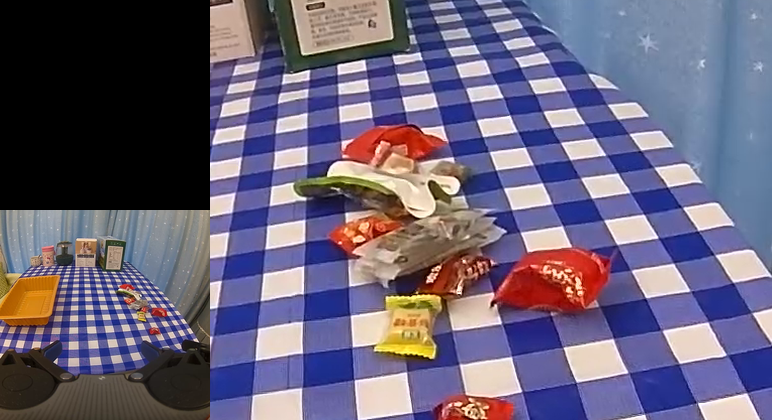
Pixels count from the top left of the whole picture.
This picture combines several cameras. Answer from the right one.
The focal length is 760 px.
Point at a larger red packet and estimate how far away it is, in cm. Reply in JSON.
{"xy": [551, 278], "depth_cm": 40.1}
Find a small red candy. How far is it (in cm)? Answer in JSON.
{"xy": [471, 419], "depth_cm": 34.6}
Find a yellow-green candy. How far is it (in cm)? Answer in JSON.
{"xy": [410, 326], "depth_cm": 40.7}
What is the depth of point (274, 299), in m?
0.455
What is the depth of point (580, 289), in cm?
39.3
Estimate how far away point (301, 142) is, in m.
0.601
